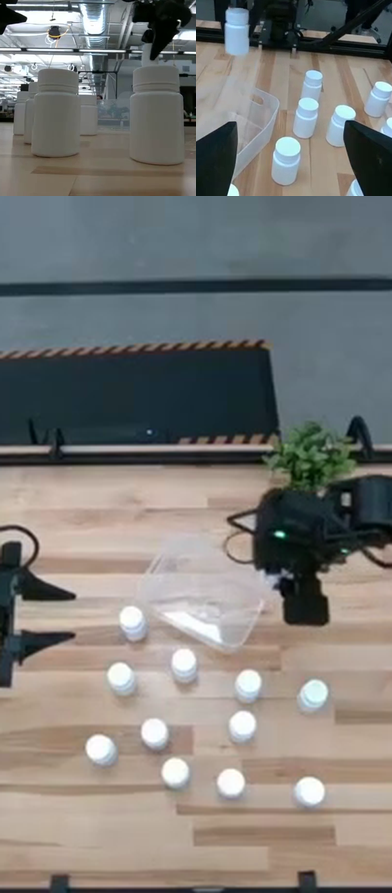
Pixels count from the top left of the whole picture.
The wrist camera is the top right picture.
Which of pixel (279, 88) and the basket near (199, 128) is at the greater distance from the camera?
[A] pixel (279, 88)
[B] the basket near (199, 128)

[A] pixel (279, 88)

Looking at this photo, what's the depth of pixel (283, 18)?
[A] 333 mm
[B] 2769 mm
[C] 1367 mm
[D] 675 mm

[D] 675 mm

What's the depth of pixel (226, 176) in this frame?
[A] 49 mm
[B] 87 mm

[B] 87 mm

